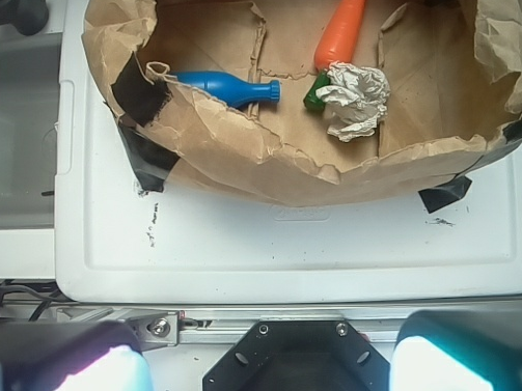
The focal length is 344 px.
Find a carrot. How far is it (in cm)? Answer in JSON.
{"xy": [345, 23], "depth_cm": 26.5}
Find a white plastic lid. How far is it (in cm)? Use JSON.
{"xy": [294, 243], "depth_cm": 28.0}
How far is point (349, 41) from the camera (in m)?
0.267
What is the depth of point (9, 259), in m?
0.295
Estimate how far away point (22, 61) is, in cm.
31.3
